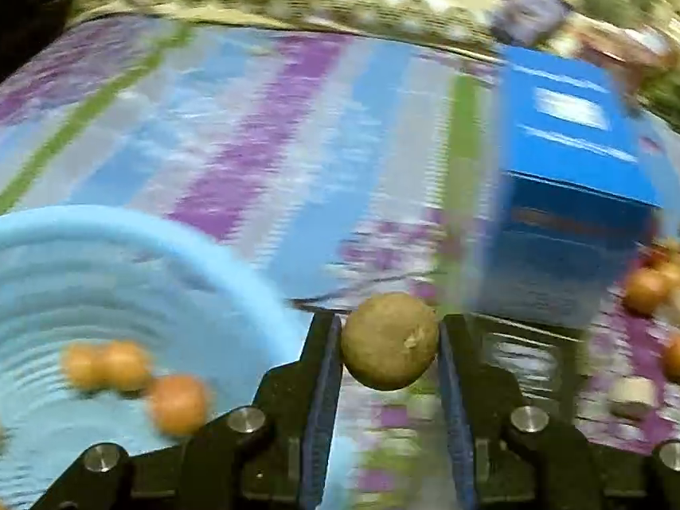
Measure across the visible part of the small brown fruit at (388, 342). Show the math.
Actual span ≈ 2.4 cm
Edges: (388, 292), (388, 391)
Span in the image = 391 - 292 = 99 px
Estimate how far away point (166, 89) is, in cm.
58.7
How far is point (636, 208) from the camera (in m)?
0.219
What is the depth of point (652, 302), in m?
0.386
